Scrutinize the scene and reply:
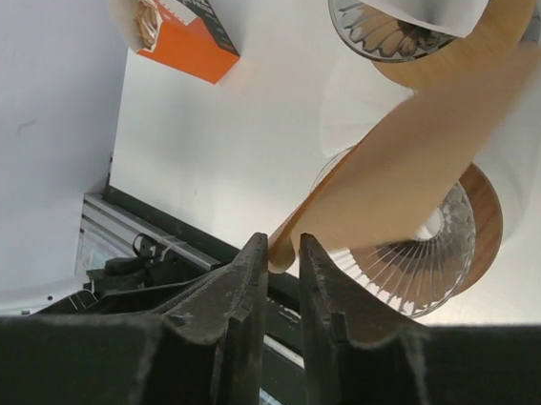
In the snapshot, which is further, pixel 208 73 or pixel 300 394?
pixel 208 73

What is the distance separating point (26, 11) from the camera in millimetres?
644

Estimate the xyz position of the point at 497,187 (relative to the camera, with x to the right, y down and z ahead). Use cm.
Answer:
(20.0, -1.3, 35.2)

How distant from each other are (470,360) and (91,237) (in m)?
0.850

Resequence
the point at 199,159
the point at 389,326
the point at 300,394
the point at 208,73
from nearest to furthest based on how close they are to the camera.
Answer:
the point at 389,326, the point at 300,394, the point at 208,73, the point at 199,159

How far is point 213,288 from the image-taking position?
0.093m

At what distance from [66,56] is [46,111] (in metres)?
0.100

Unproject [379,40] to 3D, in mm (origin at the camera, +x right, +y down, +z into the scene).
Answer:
(71, -106, 264)

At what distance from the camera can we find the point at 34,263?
0.777m

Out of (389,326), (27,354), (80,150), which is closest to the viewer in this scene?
(27,354)

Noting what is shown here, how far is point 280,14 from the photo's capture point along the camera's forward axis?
0.498 m

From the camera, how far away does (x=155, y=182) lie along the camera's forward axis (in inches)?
26.36

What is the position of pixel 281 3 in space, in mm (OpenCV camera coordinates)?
(14, -245, 497)

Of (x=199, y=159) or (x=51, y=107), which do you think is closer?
(x=199, y=159)

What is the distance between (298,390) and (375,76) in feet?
1.212

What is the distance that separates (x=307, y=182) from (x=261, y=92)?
0.134 m

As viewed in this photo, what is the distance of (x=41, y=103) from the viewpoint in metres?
0.701

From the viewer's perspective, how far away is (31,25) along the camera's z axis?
0.655 meters

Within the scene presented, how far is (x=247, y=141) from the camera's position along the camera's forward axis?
1.768 ft

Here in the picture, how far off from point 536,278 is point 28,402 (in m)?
0.392

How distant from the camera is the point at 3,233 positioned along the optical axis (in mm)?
720

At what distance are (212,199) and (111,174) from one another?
269 mm

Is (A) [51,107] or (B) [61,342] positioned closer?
(B) [61,342]
